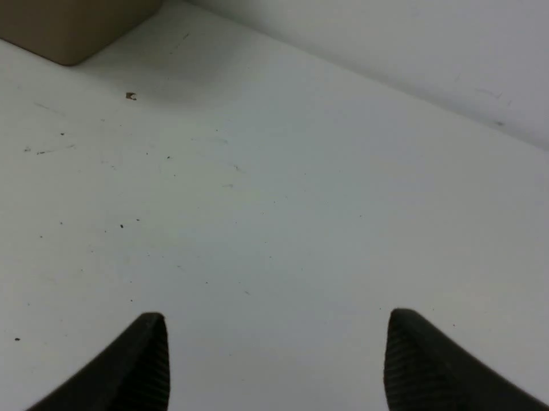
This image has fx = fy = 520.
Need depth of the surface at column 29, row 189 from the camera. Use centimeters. about 30.2 cm
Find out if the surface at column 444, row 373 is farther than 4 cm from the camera yes
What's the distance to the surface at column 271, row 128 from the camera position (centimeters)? about 43.4 cm
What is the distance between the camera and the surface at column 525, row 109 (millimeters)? about 572 mm
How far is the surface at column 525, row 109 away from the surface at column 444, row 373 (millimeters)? about 558 mm
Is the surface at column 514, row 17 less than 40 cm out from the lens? no
